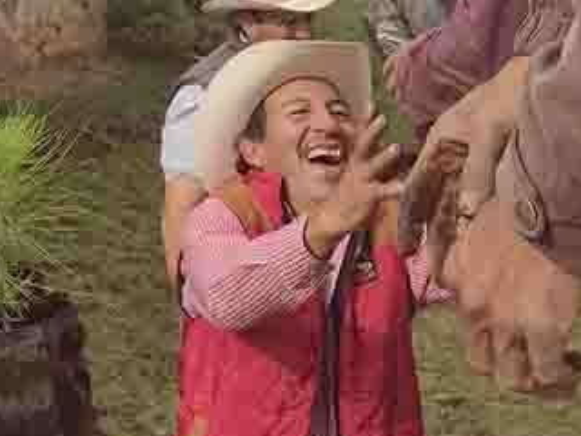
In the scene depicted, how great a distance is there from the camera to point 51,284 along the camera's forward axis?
85.2 inches

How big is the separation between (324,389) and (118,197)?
6029 millimetres

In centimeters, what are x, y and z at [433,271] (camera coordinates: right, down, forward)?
(17, 6, 210)

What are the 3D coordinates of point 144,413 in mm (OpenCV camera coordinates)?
(-533, 716, 6363)

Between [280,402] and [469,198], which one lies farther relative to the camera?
[280,402]

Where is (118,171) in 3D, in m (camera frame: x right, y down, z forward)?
(-0.92, -0.25, 9.38)

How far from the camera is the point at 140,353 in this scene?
6967mm

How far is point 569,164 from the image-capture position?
1.76 m

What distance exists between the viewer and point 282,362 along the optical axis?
3.03 metres

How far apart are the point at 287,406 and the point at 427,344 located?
461cm

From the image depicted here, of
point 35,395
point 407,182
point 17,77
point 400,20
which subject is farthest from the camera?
point 17,77

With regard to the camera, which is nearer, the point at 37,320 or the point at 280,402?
the point at 37,320

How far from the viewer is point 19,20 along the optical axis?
10.7 meters

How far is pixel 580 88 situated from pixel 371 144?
0.85m

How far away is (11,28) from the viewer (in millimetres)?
10670

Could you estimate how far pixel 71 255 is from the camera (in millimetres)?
2059

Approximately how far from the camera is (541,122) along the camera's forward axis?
1.78 metres

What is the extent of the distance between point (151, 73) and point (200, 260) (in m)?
8.50

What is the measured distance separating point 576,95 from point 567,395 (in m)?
0.40

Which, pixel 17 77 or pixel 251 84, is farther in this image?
pixel 17 77

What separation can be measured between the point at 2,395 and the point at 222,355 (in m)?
1.42

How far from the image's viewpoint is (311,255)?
2782mm

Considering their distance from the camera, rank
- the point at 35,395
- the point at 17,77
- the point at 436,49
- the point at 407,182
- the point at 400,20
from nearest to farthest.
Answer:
the point at 35,395 → the point at 407,182 → the point at 436,49 → the point at 400,20 → the point at 17,77
